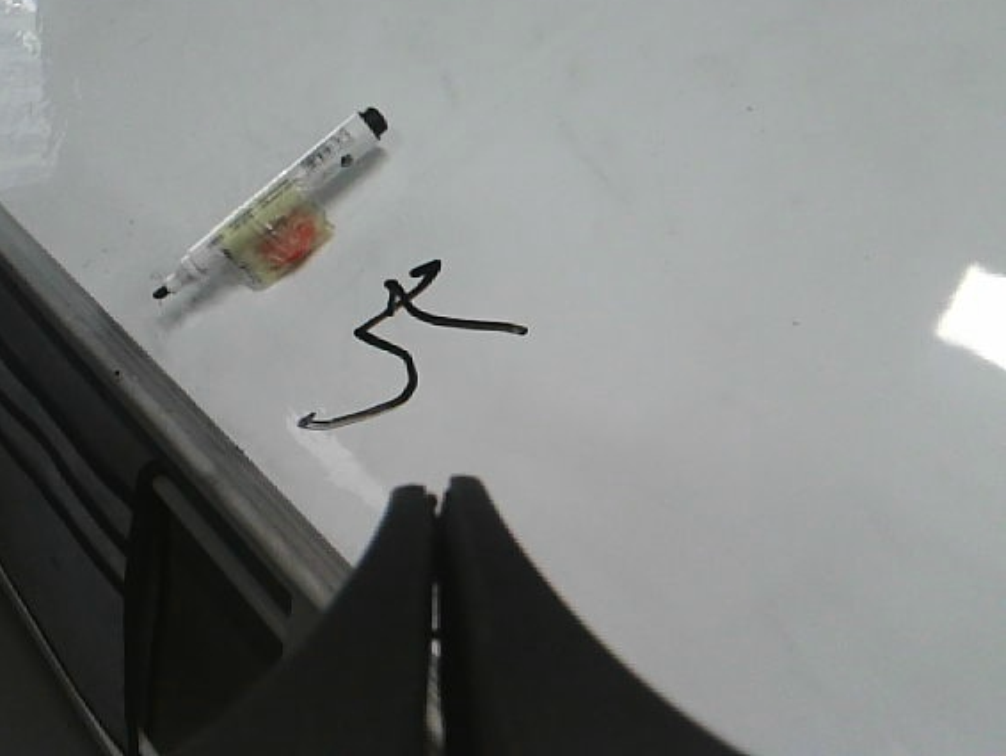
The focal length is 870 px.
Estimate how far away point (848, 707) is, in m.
0.248
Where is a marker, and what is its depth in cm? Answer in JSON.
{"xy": [269, 235], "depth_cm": 39.3}
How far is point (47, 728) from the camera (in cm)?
108.2
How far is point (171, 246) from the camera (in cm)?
43.5
